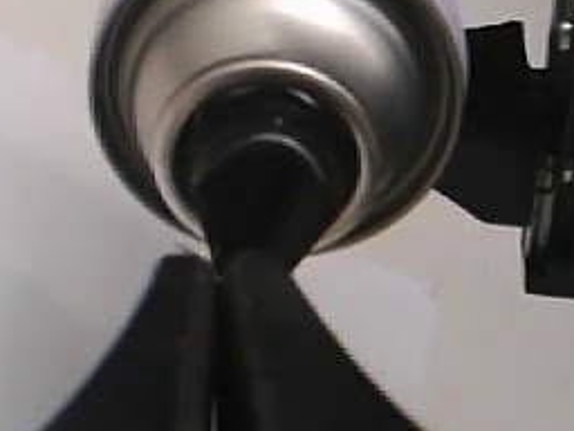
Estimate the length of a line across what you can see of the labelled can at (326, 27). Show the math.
True span ≈ 5.6 cm
Opposite edges: (100, 24), (463, 29)
Apparent span = √((463 − 100)² + (29 − 24)²) = 363 px
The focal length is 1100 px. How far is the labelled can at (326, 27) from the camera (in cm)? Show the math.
Depth = focal length × true span / apparent span = 1100 × 5.6 / 363 = 17.0 cm
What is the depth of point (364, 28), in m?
0.160
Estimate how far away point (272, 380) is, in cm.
8.8
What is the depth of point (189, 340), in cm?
9.5
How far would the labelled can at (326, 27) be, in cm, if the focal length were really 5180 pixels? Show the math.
Depth = focal length × true span / apparent span = 5180 × 5.6 / 363 = 79.9 cm
